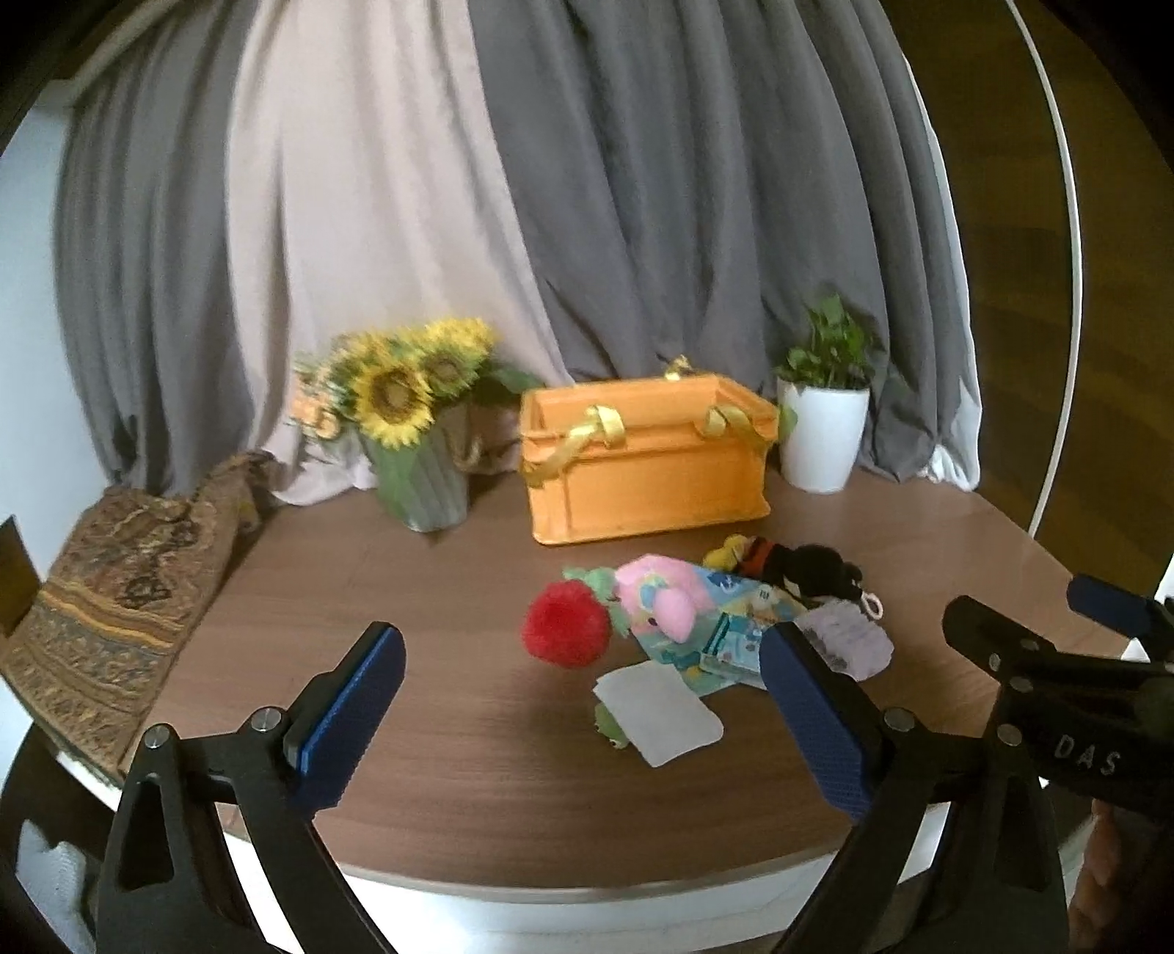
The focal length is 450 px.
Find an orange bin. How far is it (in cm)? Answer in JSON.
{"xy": [617, 459], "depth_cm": 48.6}
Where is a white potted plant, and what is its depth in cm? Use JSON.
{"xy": [825, 379], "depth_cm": 55.8}
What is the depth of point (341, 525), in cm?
61.8
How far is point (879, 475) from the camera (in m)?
0.622
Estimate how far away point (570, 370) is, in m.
0.730
